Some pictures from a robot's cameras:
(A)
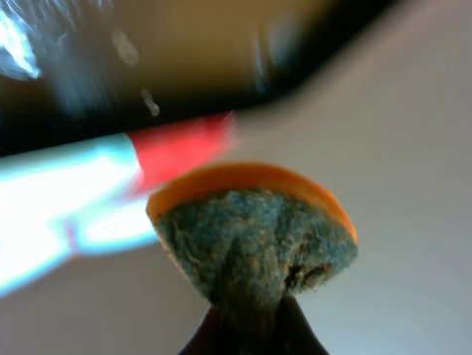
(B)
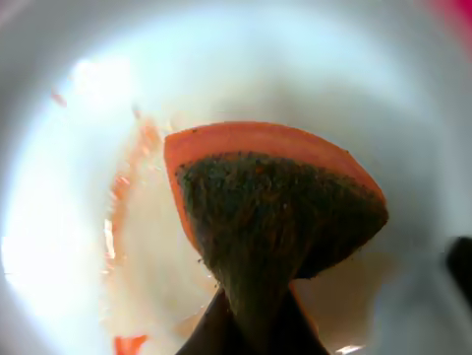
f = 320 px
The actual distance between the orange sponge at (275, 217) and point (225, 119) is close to 4.4 cm.
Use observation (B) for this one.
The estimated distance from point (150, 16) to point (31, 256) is 8.7 cm.
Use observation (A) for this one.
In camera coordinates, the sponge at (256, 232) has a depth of 7.6 cm.
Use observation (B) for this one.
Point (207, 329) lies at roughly 6.3 cm from the camera.
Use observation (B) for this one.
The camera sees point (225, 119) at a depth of 10.8 cm.
